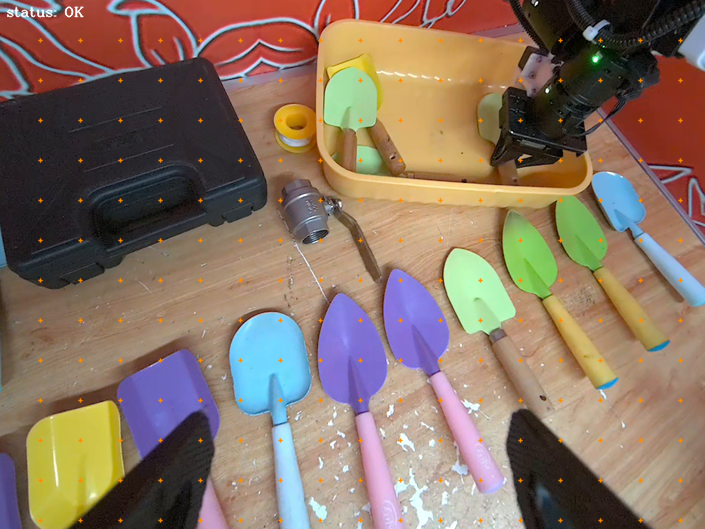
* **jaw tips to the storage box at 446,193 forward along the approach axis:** 322 mm
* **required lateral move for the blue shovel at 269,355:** left
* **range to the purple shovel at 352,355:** 367 mm
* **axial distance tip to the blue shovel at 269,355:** 194 mm
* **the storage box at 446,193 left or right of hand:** right
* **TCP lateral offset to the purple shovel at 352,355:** 5 mm to the left
